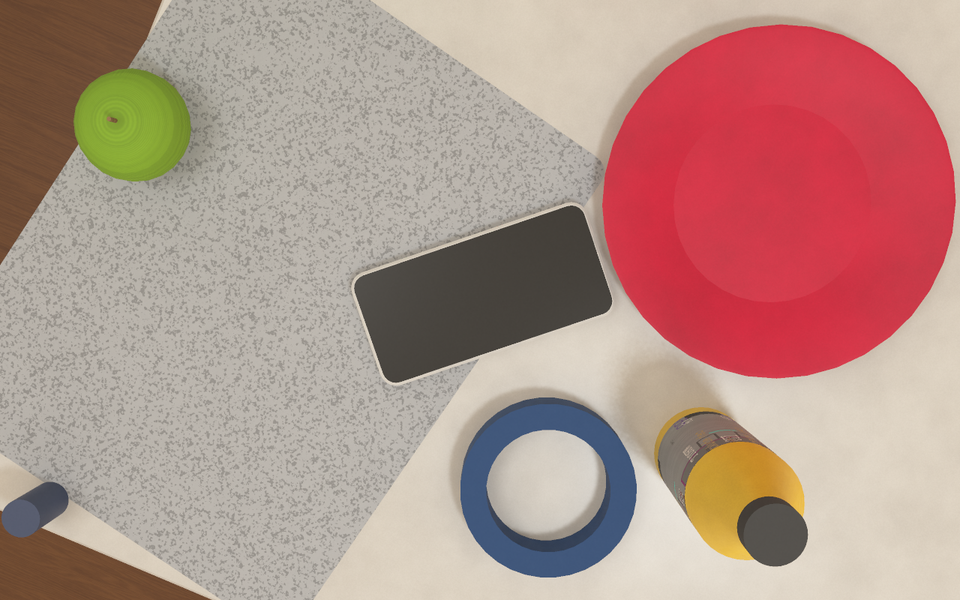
Taking depth into account, what's the distance between point [433, 297] and the bottle located at [732, 487]? A rough figure will do. Spell it out.

Nine inches.

From the camera's point of view, which is nearer: the bottle located at [732, 487] or the phone located at [483, 294]?

The bottle.

is the camera less than 40 inches away from point [928, 175]
Reply YES or NO.

YES.

